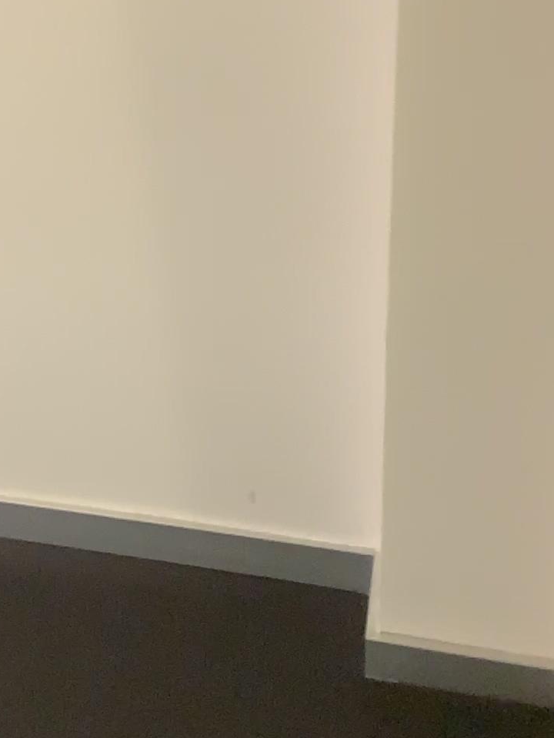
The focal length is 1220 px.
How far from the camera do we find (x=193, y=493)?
160 cm

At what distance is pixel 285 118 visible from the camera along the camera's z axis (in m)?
1.20

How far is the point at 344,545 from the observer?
1607mm

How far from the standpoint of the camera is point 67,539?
5.59 feet

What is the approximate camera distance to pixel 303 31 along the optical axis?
113 centimetres

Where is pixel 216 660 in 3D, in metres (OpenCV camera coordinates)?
(-0.08, 0.37, 1.58)

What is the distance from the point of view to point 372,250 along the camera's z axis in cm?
129

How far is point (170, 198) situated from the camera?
4.24ft

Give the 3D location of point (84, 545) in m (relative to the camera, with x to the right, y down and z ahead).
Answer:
(-0.27, 0.25, 1.70)

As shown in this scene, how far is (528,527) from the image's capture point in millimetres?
1344

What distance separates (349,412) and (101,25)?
1.78 feet

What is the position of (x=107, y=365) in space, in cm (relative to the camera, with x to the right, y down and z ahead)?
(-21, 0, 148)

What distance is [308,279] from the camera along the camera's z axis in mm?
1328
